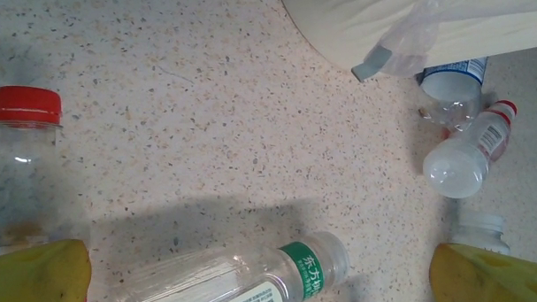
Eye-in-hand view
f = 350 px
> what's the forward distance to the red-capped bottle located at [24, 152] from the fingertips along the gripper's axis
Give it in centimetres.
7.8 centimetres
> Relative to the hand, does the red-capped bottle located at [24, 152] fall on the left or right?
left
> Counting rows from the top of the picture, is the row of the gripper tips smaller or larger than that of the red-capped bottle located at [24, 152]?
larger
